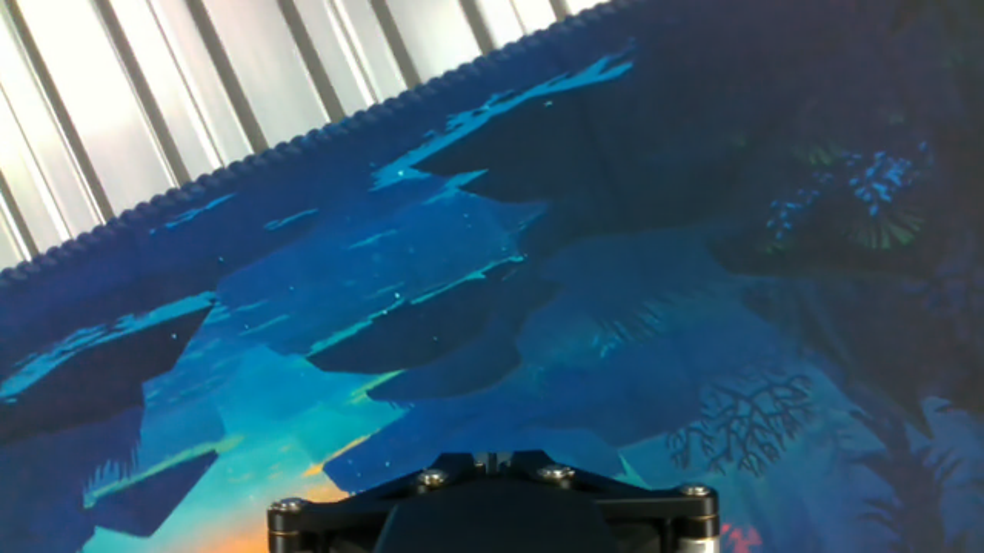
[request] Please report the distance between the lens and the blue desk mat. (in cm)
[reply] It's about 34.2 centimeters away.
